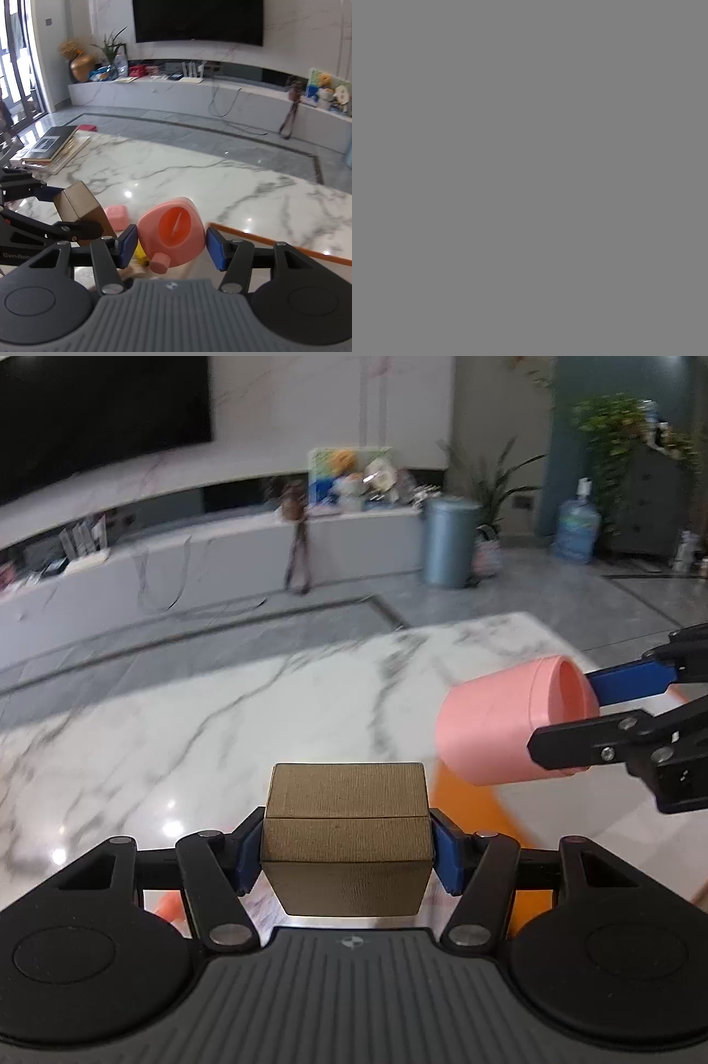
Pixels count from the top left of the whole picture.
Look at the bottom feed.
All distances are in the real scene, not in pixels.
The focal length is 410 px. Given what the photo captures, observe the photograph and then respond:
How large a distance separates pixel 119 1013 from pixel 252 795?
1.226ft

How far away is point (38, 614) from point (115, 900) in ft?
6.021

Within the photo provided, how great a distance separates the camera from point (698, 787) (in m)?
0.080

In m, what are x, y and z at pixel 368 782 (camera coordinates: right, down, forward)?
(0.005, 0.026, 0.142)

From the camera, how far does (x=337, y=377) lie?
54.77 inches

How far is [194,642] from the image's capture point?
1431 millimetres

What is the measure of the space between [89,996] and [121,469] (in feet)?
6.279

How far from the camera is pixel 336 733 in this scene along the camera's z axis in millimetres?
470

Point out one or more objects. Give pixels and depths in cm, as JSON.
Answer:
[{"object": "white marble table", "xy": [218, 703], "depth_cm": 51.1}, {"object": "brown cardboard box", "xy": [346, 835], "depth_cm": 12.8}, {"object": "pink container", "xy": [501, 721], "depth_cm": 17.2}]

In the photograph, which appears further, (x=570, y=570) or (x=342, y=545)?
(x=570, y=570)

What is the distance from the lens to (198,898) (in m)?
0.069

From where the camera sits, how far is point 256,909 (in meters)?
0.287

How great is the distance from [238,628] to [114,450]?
3.173 feet

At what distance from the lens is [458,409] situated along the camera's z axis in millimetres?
1667

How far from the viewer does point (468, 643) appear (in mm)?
629

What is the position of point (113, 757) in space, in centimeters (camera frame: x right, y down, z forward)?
(-29.3, 5.7, 43.2)

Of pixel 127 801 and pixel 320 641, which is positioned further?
pixel 320 641

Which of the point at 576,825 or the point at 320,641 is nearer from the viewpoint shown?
the point at 576,825
